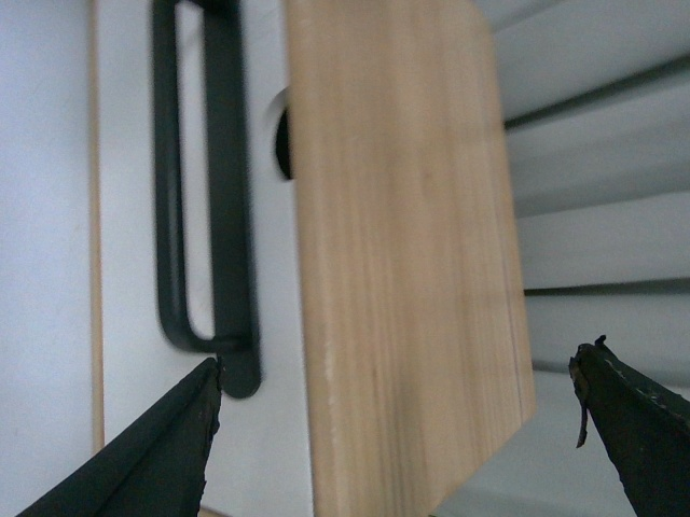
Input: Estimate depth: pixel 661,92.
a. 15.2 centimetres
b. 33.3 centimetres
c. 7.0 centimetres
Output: b.
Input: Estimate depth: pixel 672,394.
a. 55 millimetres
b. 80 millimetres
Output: b.
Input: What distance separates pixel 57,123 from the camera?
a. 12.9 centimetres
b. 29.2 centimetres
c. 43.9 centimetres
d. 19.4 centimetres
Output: b.
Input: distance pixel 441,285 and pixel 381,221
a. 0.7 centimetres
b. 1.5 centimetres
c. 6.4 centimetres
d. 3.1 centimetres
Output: c.
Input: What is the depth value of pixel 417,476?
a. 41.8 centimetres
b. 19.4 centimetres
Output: b.
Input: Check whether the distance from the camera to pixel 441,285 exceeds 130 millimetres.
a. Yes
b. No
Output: a.
